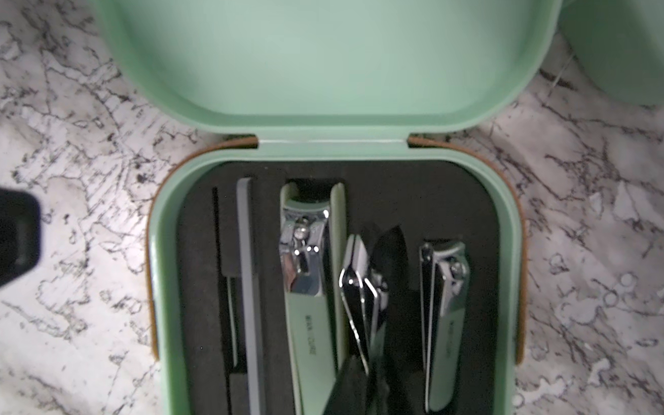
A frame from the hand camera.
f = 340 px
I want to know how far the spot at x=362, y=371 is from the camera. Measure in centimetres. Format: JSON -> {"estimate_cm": 9.4}
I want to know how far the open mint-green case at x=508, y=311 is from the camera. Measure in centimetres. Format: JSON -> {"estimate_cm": 9.8}
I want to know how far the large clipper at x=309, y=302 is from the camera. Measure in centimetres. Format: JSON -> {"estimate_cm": 10.5}
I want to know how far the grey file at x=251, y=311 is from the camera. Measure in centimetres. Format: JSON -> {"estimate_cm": 11.3}
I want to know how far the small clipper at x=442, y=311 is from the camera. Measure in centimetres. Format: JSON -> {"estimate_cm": 9.7}
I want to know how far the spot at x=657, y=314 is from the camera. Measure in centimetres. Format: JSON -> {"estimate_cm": 11.1}
